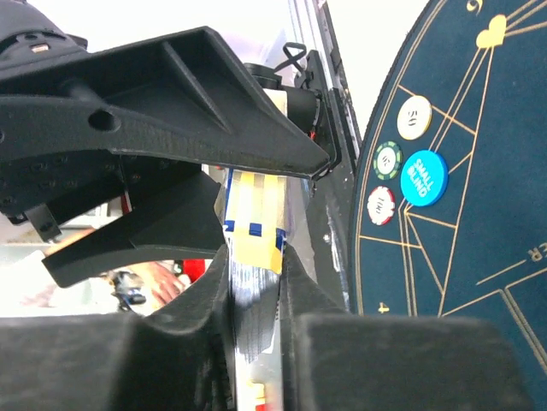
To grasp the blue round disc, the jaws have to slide right.
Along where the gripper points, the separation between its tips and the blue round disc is 13 cm.
